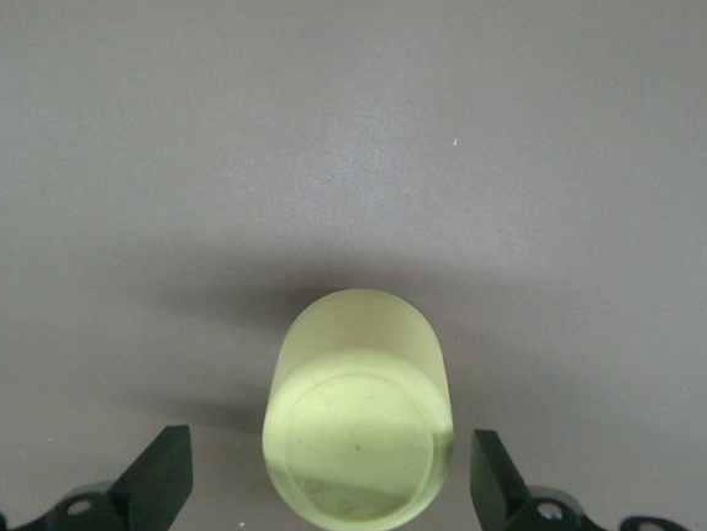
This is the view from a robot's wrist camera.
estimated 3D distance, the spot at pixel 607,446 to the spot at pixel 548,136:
0.146 m.
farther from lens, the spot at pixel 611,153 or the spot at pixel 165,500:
The spot at pixel 611,153.
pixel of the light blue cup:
Can't see any light blue cup.
